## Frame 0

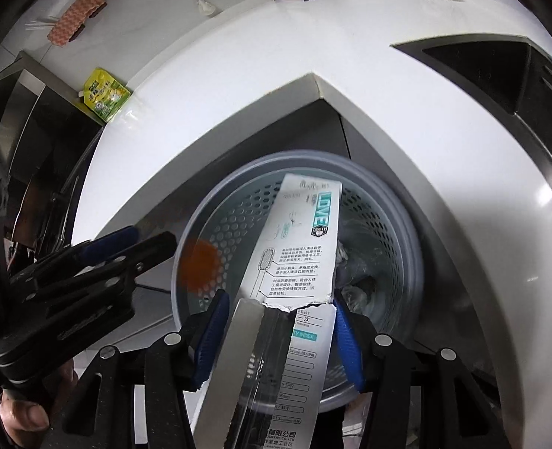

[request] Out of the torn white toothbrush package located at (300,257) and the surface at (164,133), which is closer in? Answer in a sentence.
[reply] The torn white toothbrush package located at (300,257) is closest.
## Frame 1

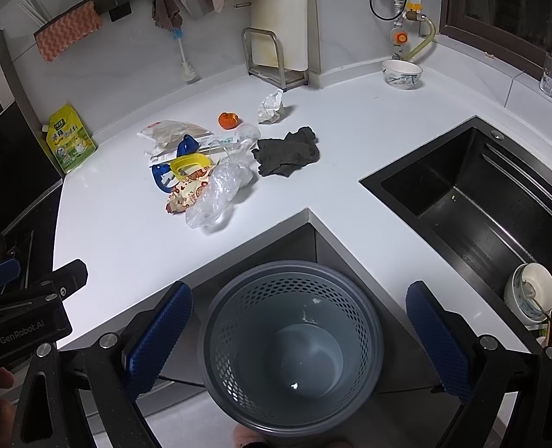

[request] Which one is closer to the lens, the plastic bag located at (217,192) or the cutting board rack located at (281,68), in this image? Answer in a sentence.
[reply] The plastic bag is in front.
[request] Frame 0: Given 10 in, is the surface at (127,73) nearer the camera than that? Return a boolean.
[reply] False
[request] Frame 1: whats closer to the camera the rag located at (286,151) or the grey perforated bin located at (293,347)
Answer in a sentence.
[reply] The rag is nearer the lens.
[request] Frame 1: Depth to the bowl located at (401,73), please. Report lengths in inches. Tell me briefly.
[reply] Maybe 21.2 in.
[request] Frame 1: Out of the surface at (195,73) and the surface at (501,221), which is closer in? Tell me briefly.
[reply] Looks like the surface at (501,221).
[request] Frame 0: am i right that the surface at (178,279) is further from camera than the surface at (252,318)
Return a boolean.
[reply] True
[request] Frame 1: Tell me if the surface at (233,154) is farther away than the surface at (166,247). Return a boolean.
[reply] True
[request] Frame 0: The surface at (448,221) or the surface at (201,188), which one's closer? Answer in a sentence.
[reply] The surface at (448,221) is closer.
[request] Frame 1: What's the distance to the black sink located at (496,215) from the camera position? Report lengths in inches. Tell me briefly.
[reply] About 20.0 in.
